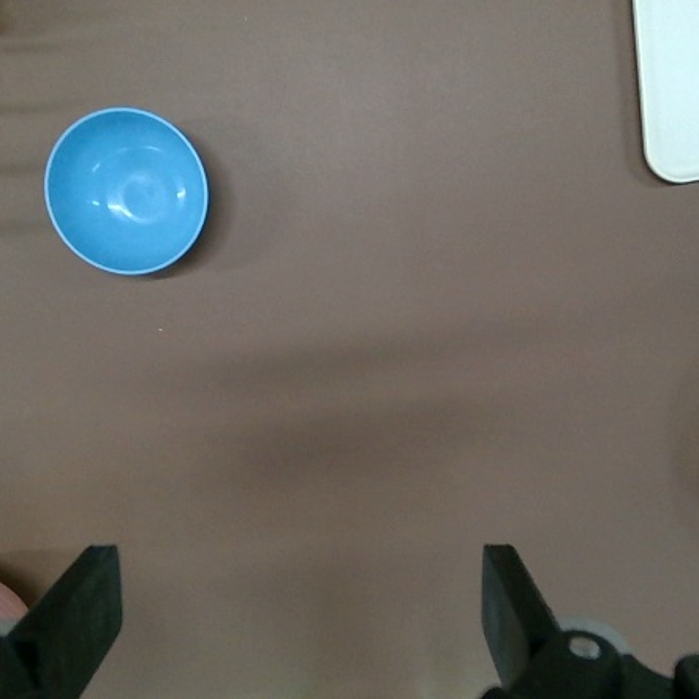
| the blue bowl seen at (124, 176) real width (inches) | 5.3 |
